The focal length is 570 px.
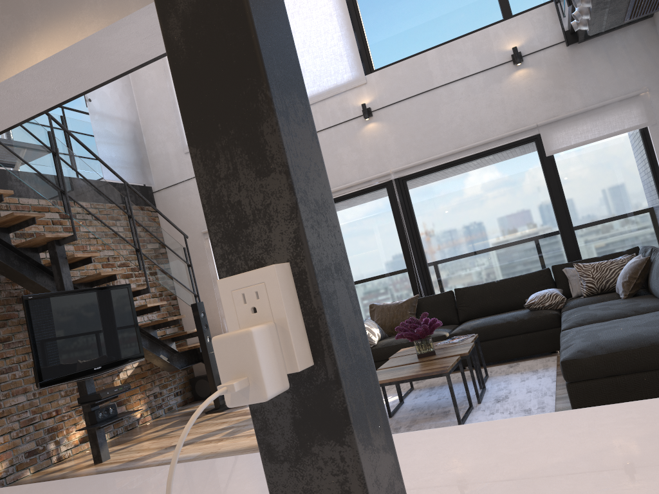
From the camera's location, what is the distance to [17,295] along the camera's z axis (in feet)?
18.1

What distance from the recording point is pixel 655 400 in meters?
0.81

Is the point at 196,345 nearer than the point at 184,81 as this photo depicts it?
No

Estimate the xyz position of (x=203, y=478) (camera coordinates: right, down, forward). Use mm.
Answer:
(-218, 384, 982)

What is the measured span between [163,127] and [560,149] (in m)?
5.01

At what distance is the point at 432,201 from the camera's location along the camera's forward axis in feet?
21.2

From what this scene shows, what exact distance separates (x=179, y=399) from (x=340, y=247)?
7.18 meters

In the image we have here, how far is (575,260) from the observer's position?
5.89 m

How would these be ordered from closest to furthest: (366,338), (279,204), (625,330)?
1. (279,204)
2. (366,338)
3. (625,330)

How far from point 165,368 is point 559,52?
547 centimetres

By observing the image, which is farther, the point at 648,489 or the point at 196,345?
the point at 196,345

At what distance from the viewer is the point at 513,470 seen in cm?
68

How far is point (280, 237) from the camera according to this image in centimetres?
52

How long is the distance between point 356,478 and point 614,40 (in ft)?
20.6

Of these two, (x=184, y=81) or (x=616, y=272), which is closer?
(x=184, y=81)

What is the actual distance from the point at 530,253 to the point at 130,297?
413 cm

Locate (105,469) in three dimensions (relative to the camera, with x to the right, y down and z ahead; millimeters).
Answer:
(-1828, 1746, 4664)

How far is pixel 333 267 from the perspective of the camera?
561mm

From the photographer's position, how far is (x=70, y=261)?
17.4 feet

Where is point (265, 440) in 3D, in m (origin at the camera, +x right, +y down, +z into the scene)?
(-0.06, 0.17, 0.54)

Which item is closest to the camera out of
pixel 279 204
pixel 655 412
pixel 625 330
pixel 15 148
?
pixel 279 204

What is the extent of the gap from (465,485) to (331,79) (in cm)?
654

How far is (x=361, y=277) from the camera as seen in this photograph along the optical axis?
6804mm
